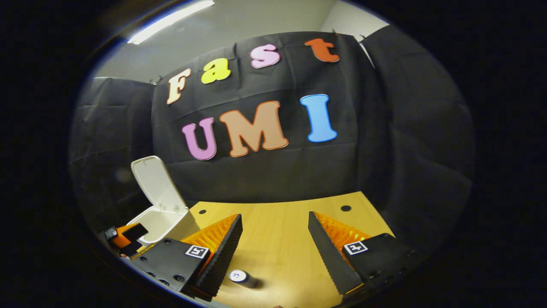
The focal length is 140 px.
Taking depth into account, the table at pixel (277, 231) and the surface at (242, 80) are 95.0 cm apart.
Looking through the camera, the table at pixel (277, 231) is about 54.8 cm away.
From the lens, the surface at (242, 80) is about 69.7 cm away.
